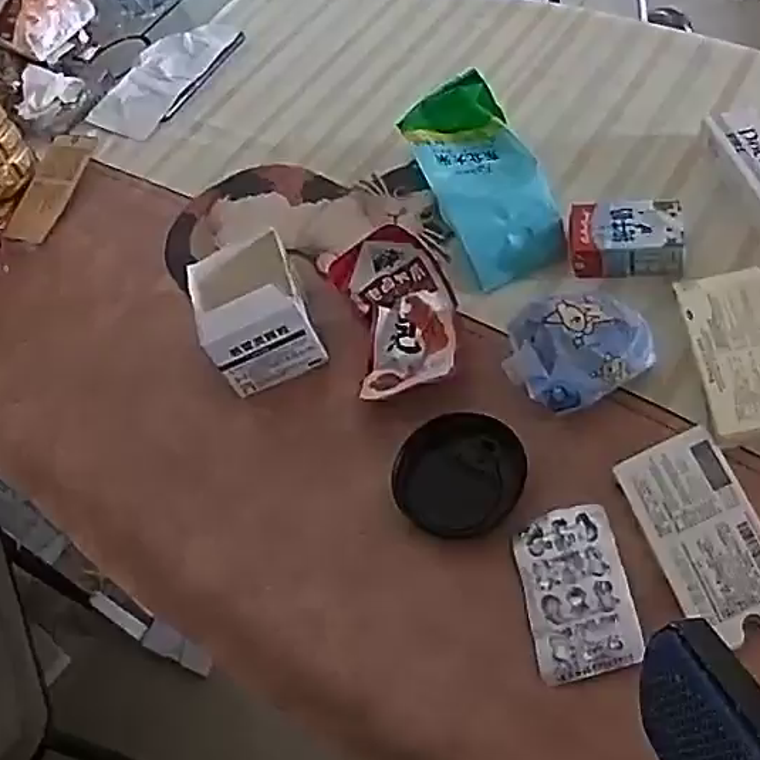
### In this picture, how far from the camera is the table at (139, 460)? Tell me briefly.
682 mm from the camera.

### Distance of the open white box at (253, 318) from the lens? Tell me briefly.
Somewhere near 625 mm.

### Which of the flattened white box at (708, 532) and the teal bag at (480, 191) is at the front, depth-wise? Tell me briefly.
Should be the flattened white box.

### checking depth order, the blister pack at (580, 595) or the red snack packet at (402, 318) nearer the camera? Answer in a sentence.
I'd say the blister pack.

### Verify: width of the black lid at (459, 475) > 52 mm?
yes

